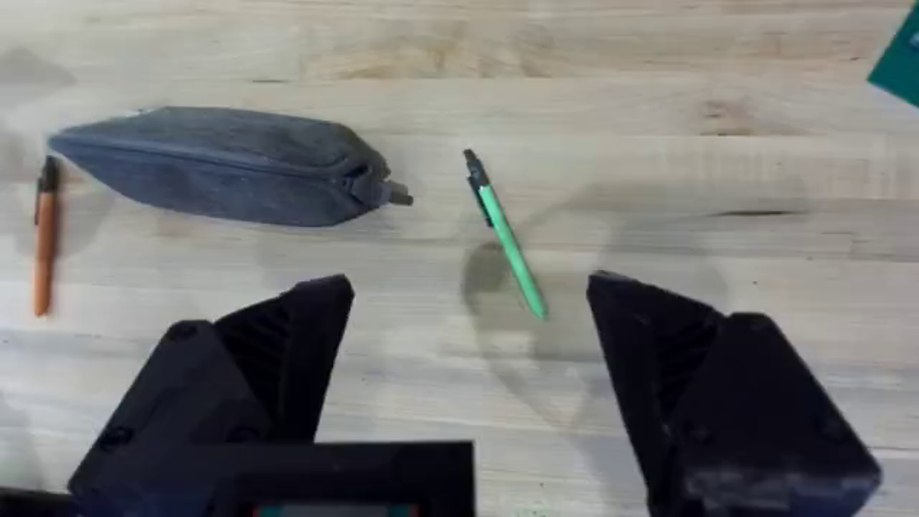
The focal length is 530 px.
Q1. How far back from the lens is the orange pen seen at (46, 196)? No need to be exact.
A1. The camera is 0.47 m from the orange pen seen at (46, 196).

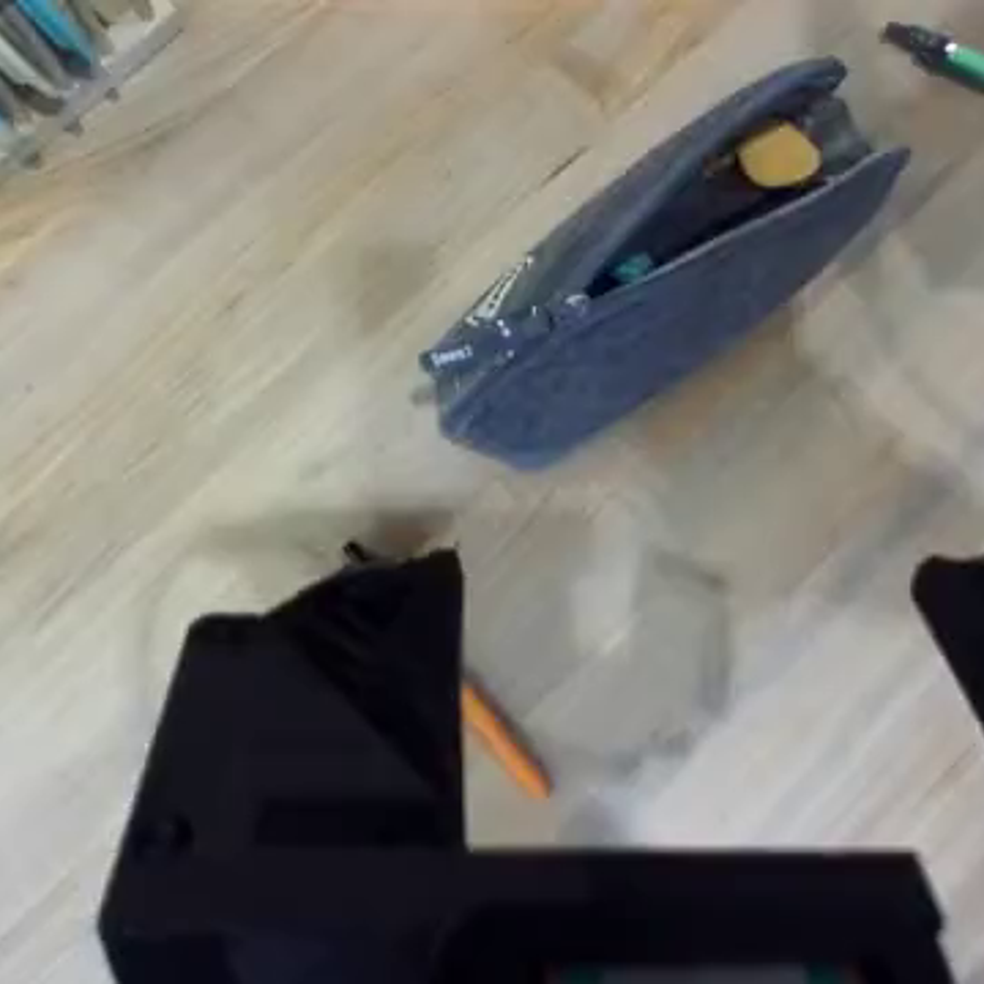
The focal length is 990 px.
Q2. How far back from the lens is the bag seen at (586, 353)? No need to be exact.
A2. The camera is 0.40 m from the bag seen at (586, 353).

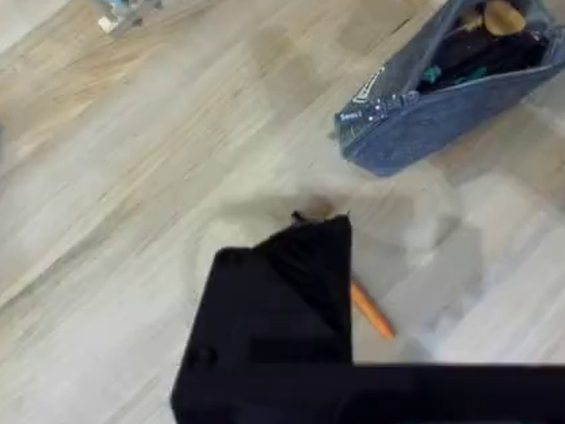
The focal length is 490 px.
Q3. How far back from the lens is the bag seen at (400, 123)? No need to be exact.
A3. The camera is 0.40 m from the bag seen at (400, 123).

